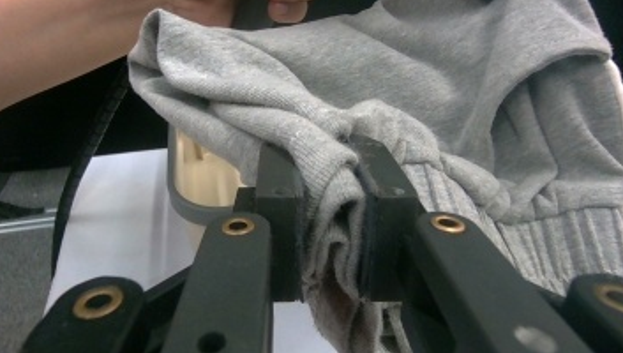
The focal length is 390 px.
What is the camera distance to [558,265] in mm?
137

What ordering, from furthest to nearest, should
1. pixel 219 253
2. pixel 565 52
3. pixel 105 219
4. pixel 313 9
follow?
pixel 105 219, pixel 313 9, pixel 565 52, pixel 219 253

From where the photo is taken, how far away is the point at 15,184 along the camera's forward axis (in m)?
1.278

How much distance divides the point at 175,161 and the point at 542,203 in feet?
0.754

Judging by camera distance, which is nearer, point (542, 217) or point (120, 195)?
point (542, 217)

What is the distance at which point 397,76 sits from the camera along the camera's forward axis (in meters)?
0.164

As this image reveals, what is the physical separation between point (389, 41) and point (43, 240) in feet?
4.349

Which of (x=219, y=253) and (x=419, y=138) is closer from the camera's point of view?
(x=219, y=253)

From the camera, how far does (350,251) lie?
9.0cm

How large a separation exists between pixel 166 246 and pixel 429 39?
0.869 feet

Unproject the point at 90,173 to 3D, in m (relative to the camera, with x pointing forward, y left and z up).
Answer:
(0.391, 0.232, 0.003)

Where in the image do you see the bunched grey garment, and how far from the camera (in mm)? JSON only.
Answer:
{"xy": [466, 110], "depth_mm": 161}

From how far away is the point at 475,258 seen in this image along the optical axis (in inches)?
2.56

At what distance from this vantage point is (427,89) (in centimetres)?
16.3

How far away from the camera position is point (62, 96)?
105.4 cm

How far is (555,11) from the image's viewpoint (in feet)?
0.465

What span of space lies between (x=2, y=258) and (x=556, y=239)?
139.1 centimetres

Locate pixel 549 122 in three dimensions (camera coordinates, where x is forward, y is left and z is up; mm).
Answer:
(150, -91, 21)
